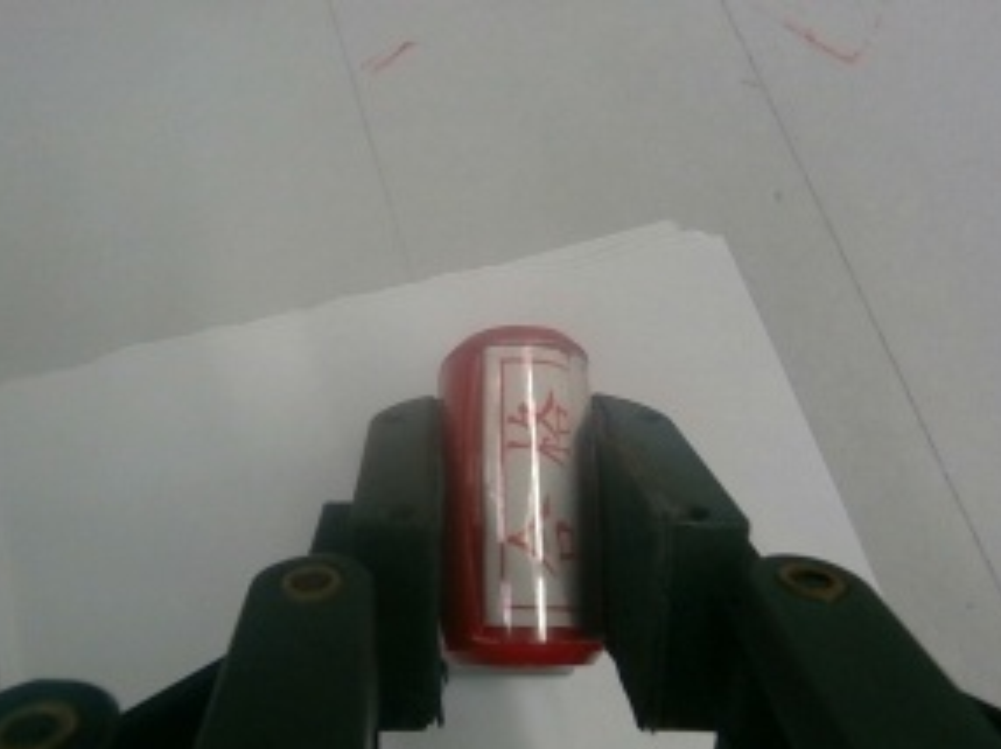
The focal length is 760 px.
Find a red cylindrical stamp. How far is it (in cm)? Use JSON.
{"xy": [512, 379], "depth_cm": 9.7}
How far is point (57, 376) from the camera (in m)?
0.141
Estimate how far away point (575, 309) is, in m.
0.152
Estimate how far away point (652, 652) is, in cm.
7.7
